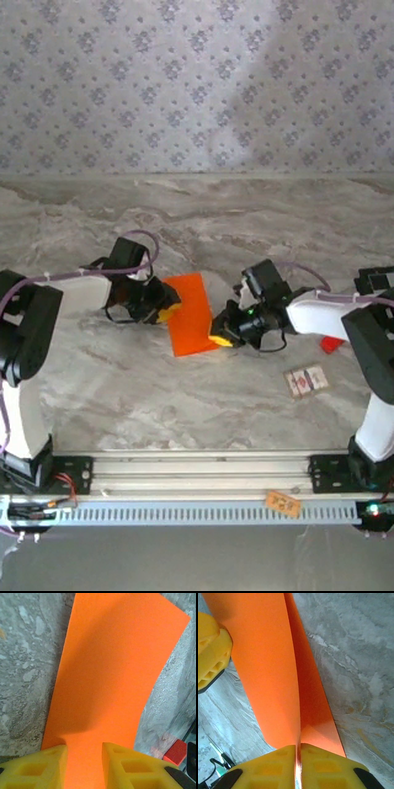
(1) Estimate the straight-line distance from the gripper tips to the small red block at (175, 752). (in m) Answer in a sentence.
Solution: The distance from the fingertips to the small red block at (175, 752) is 0.332 m.
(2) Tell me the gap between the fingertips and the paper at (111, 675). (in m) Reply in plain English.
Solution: Straight-line range from the fingertips to the paper at (111, 675): 0.047 m.
